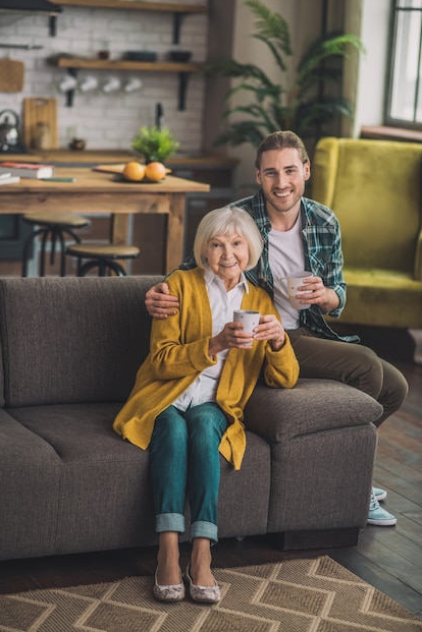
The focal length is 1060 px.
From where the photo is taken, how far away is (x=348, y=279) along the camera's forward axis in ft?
18.0

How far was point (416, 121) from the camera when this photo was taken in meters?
6.57

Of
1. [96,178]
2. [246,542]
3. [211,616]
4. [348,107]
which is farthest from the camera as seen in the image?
[348,107]

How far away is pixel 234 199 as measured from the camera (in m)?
7.14

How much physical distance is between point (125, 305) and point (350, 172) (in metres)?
2.70

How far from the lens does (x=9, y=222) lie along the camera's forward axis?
262 inches

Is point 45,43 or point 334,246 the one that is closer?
point 334,246

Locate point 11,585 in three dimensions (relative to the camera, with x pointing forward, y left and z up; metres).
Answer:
(2.81, 0.53, -0.72)

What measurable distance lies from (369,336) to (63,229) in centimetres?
179

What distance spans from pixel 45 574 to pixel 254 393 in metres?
0.80

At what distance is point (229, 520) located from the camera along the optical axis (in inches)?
119

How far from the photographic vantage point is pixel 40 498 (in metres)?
2.80

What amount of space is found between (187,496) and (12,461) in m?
0.49

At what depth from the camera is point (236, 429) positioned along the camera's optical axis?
302 cm

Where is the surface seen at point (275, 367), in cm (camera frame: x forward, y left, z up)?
(313, -19, -15)

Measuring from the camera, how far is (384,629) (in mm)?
2674

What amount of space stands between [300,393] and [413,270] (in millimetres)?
2758

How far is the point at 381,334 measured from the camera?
5887 millimetres

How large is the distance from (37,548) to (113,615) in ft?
0.99

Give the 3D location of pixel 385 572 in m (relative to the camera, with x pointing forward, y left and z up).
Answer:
(3.04, -0.50, -0.73)

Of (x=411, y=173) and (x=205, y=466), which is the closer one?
(x=205, y=466)

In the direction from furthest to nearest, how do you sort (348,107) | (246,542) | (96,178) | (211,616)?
(348,107)
(96,178)
(246,542)
(211,616)

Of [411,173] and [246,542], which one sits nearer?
[246,542]
